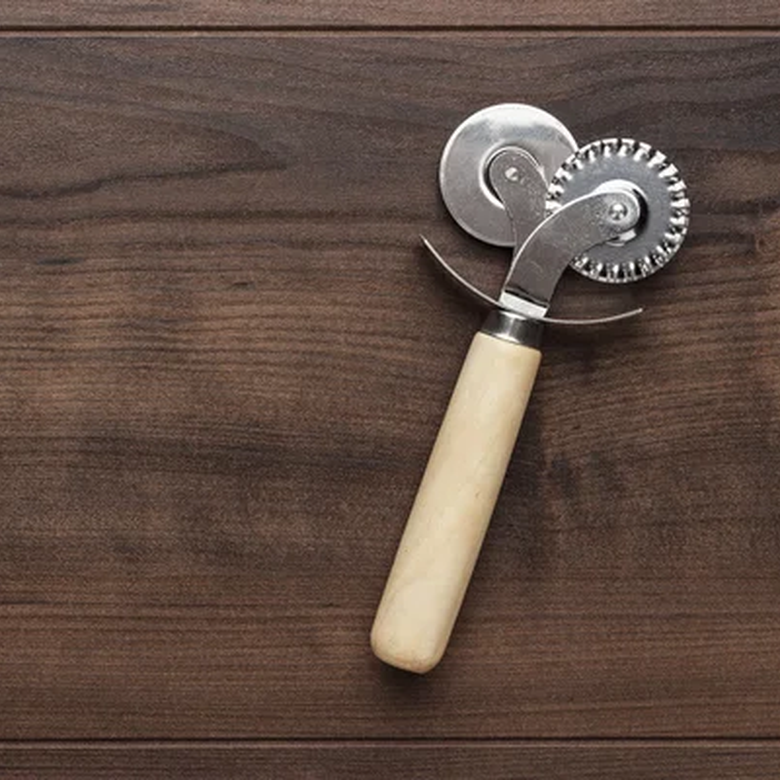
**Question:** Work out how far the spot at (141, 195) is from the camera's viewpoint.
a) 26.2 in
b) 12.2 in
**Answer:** a)

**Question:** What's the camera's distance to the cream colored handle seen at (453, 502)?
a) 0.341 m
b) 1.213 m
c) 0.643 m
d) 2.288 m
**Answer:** c)

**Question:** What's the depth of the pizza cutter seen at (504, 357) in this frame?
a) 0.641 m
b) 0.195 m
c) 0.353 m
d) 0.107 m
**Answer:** a)

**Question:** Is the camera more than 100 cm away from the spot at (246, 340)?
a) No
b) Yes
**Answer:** a)

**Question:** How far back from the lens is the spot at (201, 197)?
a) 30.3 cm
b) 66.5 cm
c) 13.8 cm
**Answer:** b)

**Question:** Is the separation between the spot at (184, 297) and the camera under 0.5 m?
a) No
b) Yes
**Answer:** a)

